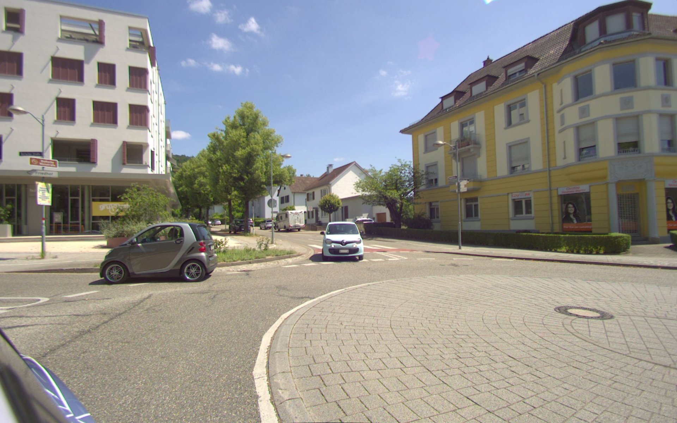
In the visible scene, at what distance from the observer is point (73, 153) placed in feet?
90.8

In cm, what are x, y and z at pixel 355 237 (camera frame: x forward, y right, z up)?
(1420, 89, -108)

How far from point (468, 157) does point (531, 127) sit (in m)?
5.95

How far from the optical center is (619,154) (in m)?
19.3

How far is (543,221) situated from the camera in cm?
2331

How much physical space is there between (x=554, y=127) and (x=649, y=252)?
32.8ft

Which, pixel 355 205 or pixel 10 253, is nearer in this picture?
pixel 10 253

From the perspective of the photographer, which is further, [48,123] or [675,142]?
[48,123]

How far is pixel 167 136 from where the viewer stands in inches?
1847

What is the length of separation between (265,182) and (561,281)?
2786 centimetres

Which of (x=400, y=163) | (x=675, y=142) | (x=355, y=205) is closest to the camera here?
(x=675, y=142)

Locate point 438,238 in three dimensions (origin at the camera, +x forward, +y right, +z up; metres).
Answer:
(23.96, 7.15, -1.85)

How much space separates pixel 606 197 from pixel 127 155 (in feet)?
111

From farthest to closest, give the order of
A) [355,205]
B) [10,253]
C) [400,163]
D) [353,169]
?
[353,169], [355,205], [400,163], [10,253]

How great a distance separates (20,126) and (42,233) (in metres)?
7.23

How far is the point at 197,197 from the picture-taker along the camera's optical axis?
214 ft

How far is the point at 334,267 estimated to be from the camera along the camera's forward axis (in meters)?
12.2

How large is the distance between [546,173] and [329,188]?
111ft

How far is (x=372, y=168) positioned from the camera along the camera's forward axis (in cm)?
3379

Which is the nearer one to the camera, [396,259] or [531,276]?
[531,276]

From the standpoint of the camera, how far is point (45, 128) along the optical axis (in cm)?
2468

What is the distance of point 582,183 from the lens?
2110 cm

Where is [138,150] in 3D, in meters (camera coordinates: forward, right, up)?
(29.41, -16.28, 4.84)
